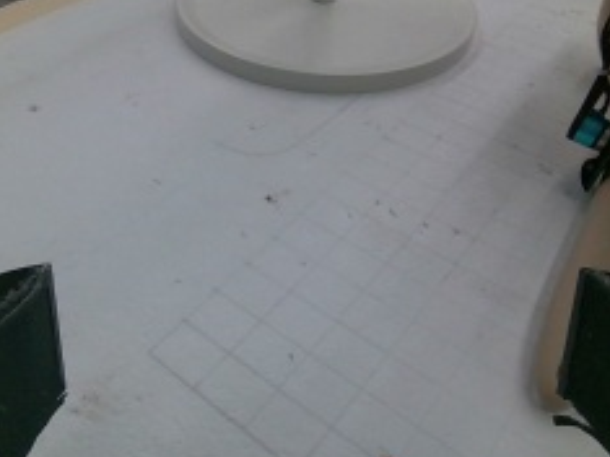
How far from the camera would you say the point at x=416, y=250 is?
about 261 mm

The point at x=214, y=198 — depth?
about 275 mm

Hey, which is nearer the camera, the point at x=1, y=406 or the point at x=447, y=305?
the point at x=1, y=406

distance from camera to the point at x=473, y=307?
about 239 mm

